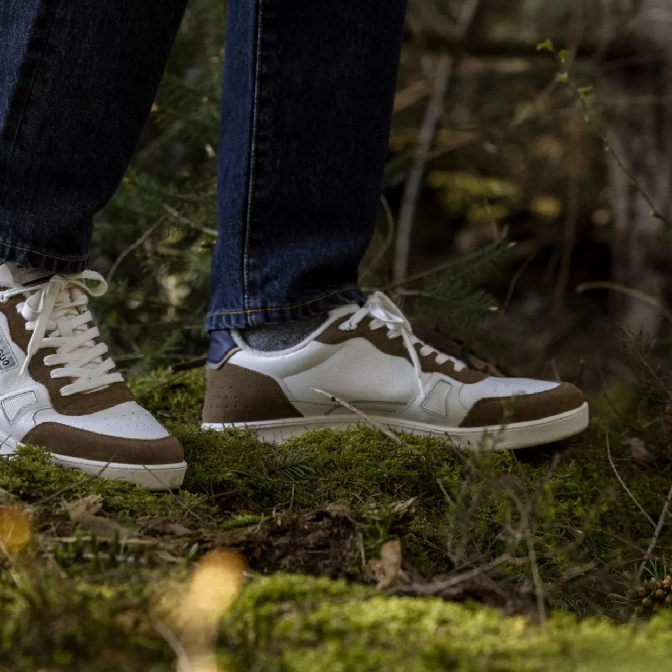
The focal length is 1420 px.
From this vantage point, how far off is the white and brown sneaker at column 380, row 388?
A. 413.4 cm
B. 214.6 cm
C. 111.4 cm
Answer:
C.
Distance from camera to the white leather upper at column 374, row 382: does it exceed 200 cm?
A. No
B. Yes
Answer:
A.
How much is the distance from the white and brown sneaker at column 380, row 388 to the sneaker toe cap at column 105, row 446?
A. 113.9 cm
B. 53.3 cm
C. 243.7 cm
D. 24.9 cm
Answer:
D.
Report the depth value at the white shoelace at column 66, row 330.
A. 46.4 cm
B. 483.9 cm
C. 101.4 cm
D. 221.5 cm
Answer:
C.
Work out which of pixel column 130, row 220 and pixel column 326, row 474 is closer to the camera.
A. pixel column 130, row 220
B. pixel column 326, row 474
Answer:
B.
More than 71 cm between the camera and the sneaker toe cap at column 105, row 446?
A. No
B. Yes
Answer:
B.
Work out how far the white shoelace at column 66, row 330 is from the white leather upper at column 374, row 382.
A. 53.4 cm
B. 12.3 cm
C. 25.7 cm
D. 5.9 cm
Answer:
C.
